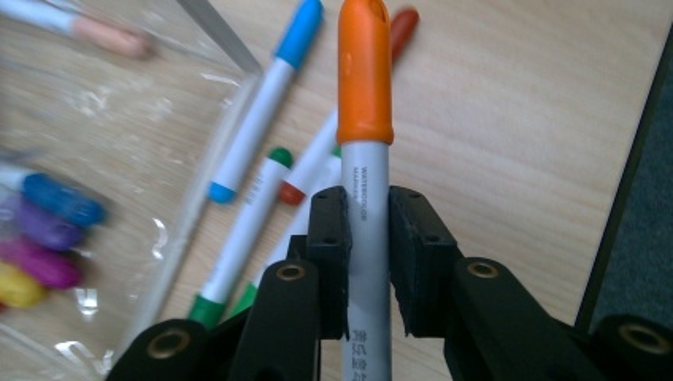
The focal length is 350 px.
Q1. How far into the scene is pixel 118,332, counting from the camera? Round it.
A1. 8 inches

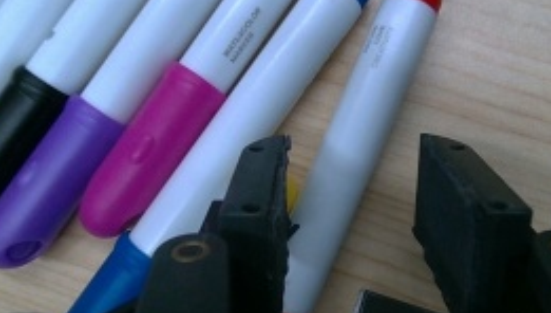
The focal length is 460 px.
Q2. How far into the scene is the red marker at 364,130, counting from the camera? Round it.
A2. 4 inches

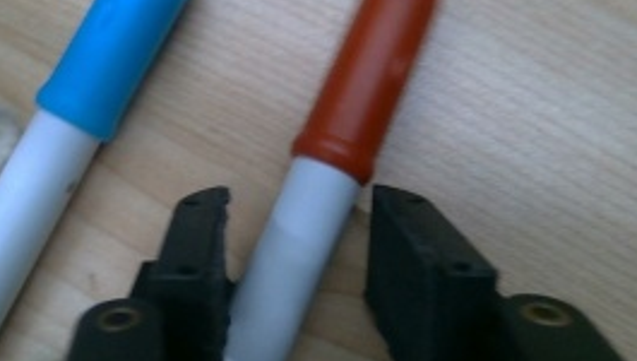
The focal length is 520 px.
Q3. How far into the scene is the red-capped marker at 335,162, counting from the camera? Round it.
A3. 4 inches

